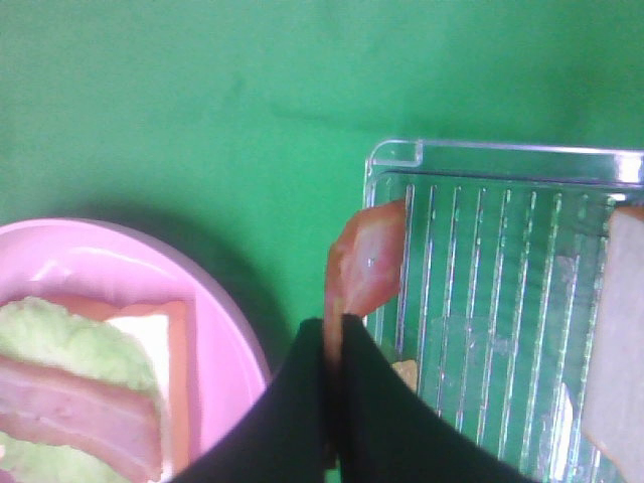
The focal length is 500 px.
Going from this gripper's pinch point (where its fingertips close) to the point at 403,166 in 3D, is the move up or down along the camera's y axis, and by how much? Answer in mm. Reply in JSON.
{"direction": "up", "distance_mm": 54}

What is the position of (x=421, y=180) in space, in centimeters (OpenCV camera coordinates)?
(4.9, -2.1, 24.7)

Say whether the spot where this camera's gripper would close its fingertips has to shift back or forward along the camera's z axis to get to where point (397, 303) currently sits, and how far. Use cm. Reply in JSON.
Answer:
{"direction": "forward", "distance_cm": 13.9}

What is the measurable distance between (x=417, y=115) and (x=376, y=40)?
0.040 metres

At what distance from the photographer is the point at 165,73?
0.875 feet

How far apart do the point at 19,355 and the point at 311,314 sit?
0.158 meters

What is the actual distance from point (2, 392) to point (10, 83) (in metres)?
0.170

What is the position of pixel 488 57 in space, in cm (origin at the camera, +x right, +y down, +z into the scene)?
(7.7, -7.6, 23.4)

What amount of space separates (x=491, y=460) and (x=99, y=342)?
0.244 m

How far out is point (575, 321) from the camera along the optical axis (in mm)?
246

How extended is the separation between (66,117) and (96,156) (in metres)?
0.027

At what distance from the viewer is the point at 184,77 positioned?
265 mm

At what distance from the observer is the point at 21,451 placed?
282 millimetres

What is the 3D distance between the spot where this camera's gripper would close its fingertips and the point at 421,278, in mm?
142

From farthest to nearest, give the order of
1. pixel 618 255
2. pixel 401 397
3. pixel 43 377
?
1. pixel 43 377
2. pixel 618 255
3. pixel 401 397

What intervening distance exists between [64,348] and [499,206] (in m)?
0.234

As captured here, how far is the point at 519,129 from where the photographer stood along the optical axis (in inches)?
9.34

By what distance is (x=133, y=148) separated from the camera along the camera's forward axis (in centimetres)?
27.7

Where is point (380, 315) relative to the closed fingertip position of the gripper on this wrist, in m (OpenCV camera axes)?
(0.030, 0.016, 0.140)

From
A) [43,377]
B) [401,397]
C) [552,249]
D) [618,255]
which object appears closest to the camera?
[401,397]

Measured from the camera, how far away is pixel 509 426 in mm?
260

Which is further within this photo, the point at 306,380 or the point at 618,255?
the point at 618,255

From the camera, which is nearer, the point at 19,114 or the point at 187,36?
the point at 187,36

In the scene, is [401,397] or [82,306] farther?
[82,306]

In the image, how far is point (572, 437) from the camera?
253 millimetres

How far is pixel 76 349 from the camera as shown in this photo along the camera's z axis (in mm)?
266

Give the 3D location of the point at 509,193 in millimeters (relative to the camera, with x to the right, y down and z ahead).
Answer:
(90, -14, 243)
